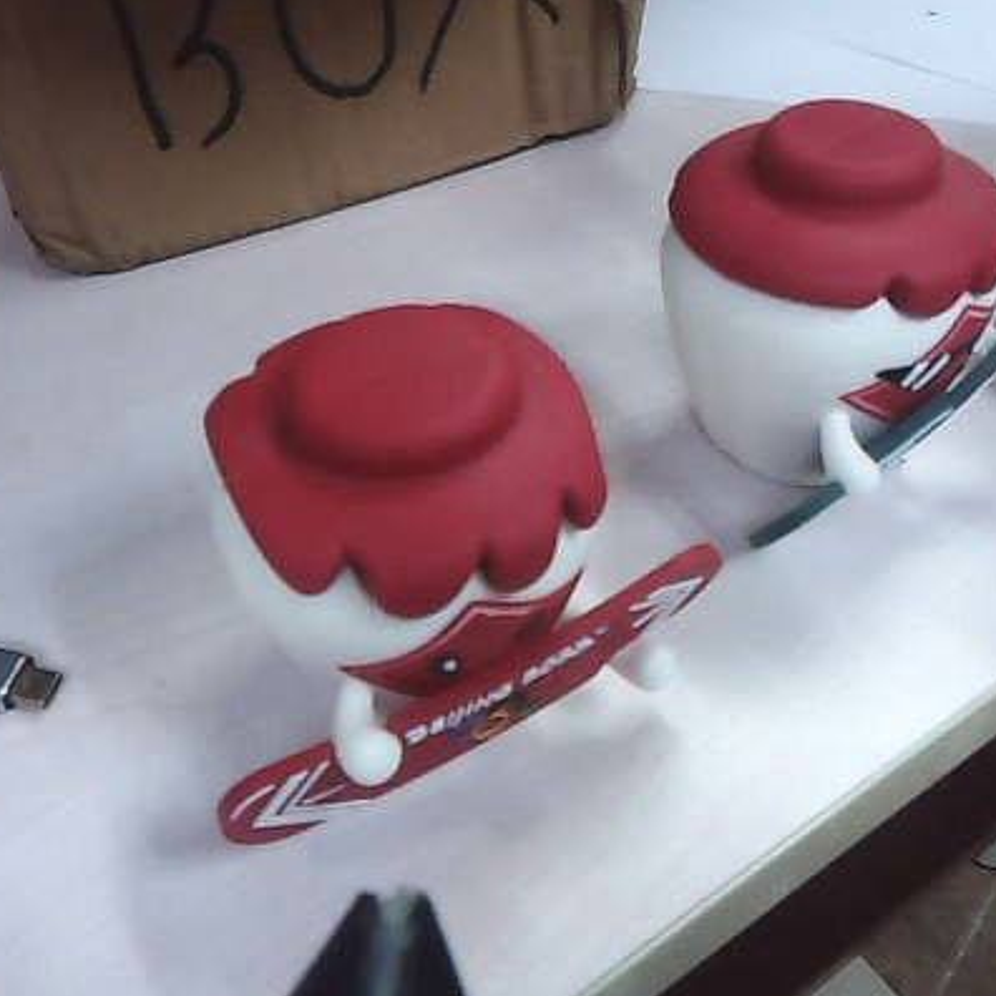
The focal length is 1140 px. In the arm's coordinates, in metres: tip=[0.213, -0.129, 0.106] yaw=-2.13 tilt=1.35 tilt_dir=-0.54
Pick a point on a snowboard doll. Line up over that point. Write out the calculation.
Snowboard doll: pixel (426, 539)
Going straight down, the gripper lands: below the picture
Error right in the picture ≈ -0.004 m
Error up in the picture ≈ 0.071 m
Picture right, in the arm's axes = (cos(yaw), sin(yaw)) = (cos(-2.13), sin(-2.13)) = (-0.531, -0.848)
Picture up, in the arm's axes = (-sin(yaw), cos(yaw)) = (0.848, -0.531)
Move = error right * picture right + error up * picture up = -0.004 * (-0.531, -0.848) + 0.071 * (0.848, -0.531) = (0.062, -0.034) m
Goal = tip + move = (0.213, -0.129) + (0.062, -0.034) = (0.275, -0.163) m
Distance to move = sqrt(0.062^2 + (-0.034)^2) = 0.071 m
Lined up already (within 0.02 m)? 0.071 >= 0.02, so no
